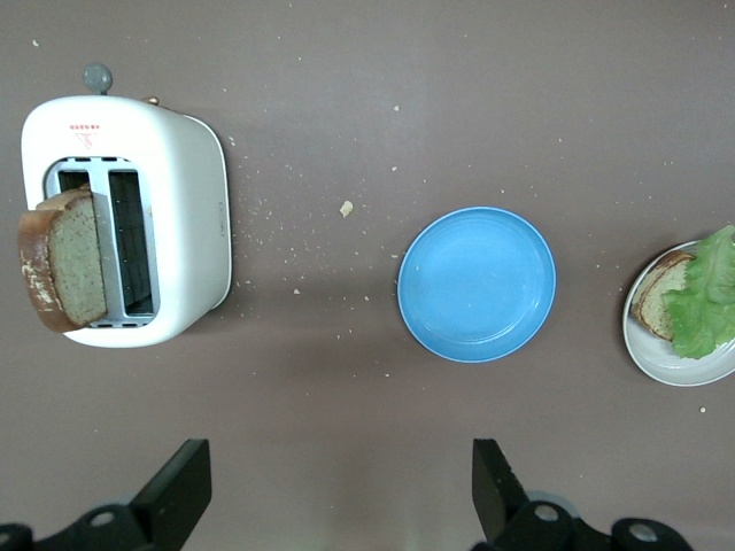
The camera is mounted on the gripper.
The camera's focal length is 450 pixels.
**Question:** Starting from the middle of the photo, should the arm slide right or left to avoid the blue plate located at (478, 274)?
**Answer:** left

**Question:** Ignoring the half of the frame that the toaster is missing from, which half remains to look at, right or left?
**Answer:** left

